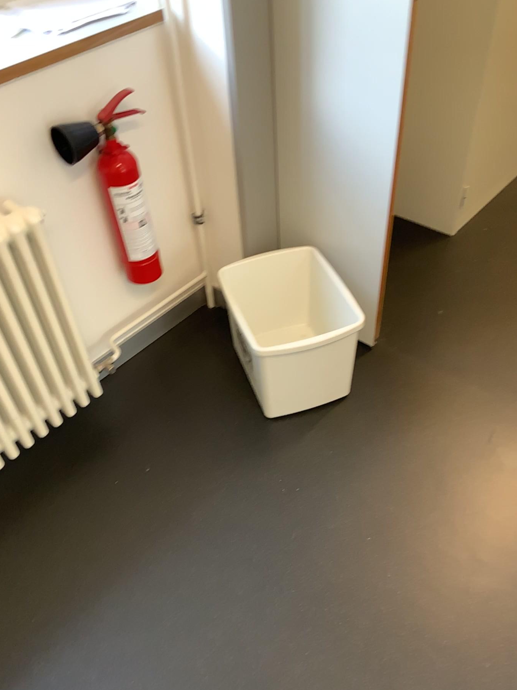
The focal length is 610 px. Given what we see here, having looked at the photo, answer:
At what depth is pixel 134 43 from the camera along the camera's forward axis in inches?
61.1

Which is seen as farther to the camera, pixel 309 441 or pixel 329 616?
pixel 309 441

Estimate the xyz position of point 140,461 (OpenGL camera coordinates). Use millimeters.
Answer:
(-336, -332, -1729)

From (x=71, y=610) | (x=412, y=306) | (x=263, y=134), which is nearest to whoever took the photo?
(x=71, y=610)

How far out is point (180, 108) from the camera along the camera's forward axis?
1728 mm

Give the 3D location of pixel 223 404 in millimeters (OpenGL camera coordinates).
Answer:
(-107, -181, -1862)

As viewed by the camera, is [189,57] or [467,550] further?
[189,57]

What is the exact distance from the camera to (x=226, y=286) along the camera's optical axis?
186 cm

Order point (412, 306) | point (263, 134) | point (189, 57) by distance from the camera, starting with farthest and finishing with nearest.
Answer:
point (412, 306) > point (263, 134) > point (189, 57)

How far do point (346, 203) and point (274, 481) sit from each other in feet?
2.63

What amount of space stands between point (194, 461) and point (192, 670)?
1.81ft

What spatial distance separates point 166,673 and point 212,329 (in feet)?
3.68

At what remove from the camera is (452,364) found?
1928 mm

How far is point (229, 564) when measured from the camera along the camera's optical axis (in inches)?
58.7

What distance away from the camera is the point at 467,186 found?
240 centimetres

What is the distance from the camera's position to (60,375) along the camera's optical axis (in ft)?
5.27

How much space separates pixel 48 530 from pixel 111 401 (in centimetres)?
45

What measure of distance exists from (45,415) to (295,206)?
37.6 inches

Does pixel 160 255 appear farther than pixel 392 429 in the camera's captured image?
Yes

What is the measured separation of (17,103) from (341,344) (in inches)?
39.7

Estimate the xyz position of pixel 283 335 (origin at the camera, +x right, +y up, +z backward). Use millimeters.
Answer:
(81, 31, -1956)

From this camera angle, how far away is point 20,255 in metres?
1.38

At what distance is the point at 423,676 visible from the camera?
4.25 feet
